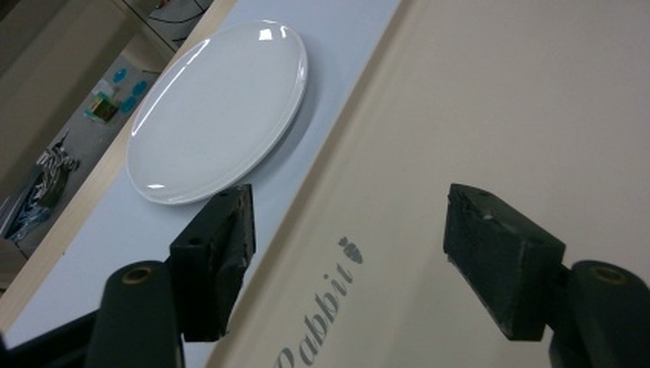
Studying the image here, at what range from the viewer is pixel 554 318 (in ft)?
0.225

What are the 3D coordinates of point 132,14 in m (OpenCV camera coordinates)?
(-0.802, -0.707, 1.373)

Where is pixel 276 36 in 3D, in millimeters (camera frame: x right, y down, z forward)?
(-48, -145, 324)

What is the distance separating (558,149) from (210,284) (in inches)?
7.68

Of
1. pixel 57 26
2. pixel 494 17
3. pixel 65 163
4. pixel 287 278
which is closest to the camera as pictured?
pixel 287 278

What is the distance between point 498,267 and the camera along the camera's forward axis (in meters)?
0.077

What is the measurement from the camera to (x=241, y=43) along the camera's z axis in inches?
13.44

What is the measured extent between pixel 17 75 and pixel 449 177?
1511 mm

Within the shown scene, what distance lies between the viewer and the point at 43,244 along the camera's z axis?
1.248 ft

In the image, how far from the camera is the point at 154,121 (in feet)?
1.118

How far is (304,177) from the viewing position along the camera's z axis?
0.755 feet

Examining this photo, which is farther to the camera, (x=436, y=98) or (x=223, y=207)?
(x=436, y=98)

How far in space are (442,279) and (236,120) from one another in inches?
8.68

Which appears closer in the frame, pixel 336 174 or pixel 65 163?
pixel 336 174

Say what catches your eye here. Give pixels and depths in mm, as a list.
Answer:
- plate (213, 108): 326 mm

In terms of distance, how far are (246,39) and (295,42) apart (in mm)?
65

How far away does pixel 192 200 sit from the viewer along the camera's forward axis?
10.45 inches

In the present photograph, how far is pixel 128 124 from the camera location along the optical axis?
1.420 ft
